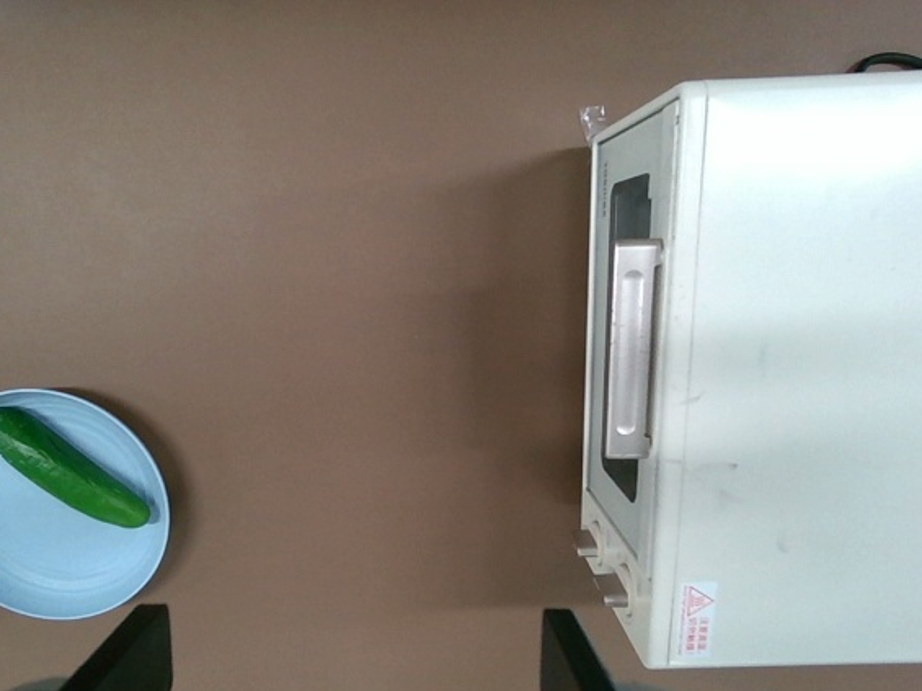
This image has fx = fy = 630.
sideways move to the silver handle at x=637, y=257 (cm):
right by 14.3
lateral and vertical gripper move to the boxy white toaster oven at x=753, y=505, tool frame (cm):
right by 22.0, down by 4.4
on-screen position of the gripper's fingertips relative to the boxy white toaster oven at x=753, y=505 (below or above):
below
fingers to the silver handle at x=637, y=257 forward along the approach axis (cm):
22.7
